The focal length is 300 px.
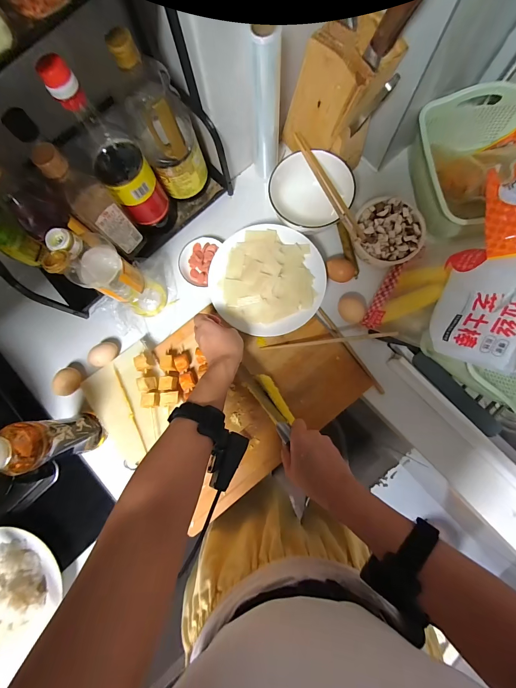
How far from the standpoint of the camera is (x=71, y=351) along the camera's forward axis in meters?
0.635

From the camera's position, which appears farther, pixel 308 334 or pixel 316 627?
pixel 308 334

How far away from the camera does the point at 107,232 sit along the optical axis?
0.483 meters

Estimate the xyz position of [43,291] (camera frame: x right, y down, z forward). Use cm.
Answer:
(-43.2, -10.6, 59.9)

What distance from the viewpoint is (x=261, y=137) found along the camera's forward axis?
0.520 metres

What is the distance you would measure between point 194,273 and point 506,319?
0.508 meters

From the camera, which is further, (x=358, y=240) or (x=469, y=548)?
(x=469, y=548)

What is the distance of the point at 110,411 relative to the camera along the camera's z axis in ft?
1.782

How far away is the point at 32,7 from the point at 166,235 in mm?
345

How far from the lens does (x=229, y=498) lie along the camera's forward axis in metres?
0.512

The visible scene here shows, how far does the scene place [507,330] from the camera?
15.47 inches

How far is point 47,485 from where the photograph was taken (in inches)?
21.84

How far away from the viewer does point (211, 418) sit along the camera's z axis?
35.7cm

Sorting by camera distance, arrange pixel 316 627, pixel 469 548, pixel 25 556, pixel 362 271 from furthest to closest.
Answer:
pixel 469 548 → pixel 362 271 → pixel 25 556 → pixel 316 627

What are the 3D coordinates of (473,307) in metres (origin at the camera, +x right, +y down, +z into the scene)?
(0.313, -0.053, 0.431)

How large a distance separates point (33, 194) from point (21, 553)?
1.858 feet

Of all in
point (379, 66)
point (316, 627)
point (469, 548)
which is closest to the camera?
point (316, 627)

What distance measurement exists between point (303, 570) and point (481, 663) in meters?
0.163

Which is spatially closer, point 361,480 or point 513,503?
point 513,503

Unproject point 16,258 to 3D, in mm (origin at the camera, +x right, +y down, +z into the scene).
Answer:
(-395, -140, 486)

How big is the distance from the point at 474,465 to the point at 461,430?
66 millimetres

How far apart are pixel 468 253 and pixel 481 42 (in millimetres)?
422

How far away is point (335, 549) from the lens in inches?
16.17
